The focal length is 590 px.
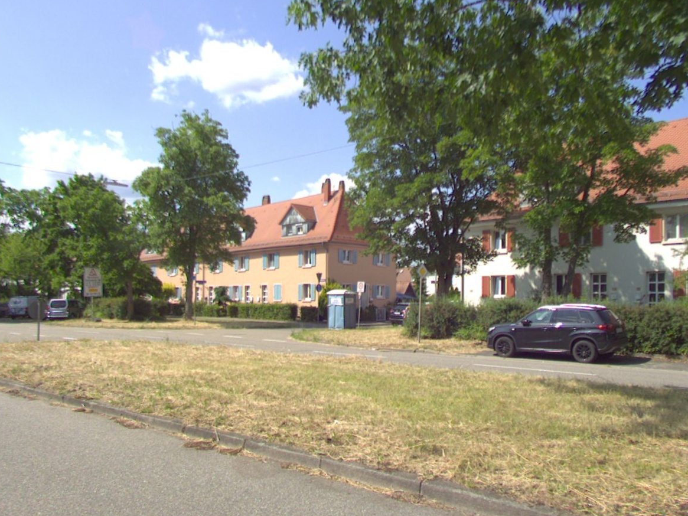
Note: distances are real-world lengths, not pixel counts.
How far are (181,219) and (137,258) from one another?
6.83 metres

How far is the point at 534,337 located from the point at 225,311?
41887 millimetres

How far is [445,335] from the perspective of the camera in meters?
22.6

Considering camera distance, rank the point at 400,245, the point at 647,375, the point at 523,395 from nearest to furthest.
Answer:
the point at 523,395
the point at 647,375
the point at 400,245

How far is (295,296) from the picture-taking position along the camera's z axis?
50.0 meters

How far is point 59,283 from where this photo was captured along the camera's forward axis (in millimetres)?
58985

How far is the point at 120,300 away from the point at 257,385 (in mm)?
44506

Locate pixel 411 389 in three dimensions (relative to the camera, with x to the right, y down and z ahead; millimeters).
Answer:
(1063, 2007, 9137)

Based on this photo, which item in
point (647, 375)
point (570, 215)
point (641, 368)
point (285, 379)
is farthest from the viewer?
point (570, 215)

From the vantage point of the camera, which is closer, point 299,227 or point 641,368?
point 641,368

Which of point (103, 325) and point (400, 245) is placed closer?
point (400, 245)

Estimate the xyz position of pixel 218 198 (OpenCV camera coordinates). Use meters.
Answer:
(-8.16, -3.73, 38.65)

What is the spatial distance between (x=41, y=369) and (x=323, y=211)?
41298mm

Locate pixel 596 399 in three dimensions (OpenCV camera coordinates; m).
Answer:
(3.51, 1.91, 8.10)

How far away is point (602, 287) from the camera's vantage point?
3121 cm

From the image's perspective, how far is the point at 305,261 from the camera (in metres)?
49.7

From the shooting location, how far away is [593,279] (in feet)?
103

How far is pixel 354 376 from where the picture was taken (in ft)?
35.7

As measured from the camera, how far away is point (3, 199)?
7412 centimetres

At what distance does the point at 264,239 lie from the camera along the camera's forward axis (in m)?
55.8

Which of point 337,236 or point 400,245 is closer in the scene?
point 400,245

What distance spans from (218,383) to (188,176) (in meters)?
29.7

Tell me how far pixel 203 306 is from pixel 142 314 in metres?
18.6
